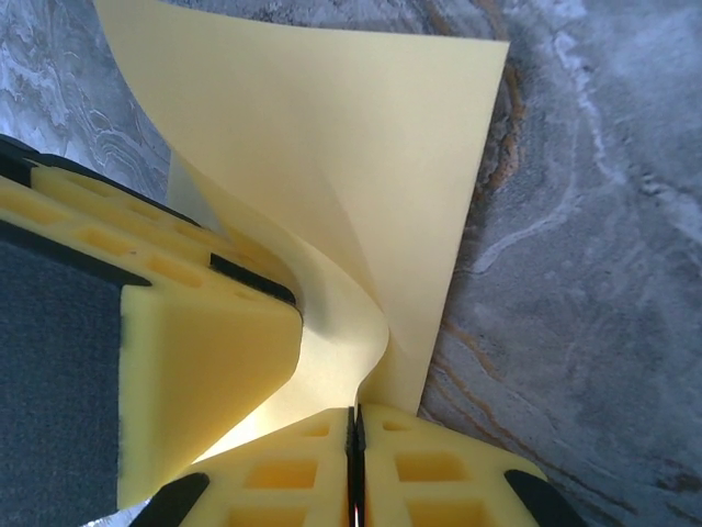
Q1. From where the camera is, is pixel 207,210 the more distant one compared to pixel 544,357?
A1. yes

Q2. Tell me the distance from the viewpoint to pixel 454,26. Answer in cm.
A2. about 6.9 centimeters

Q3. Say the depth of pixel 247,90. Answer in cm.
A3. about 9.8 centimeters

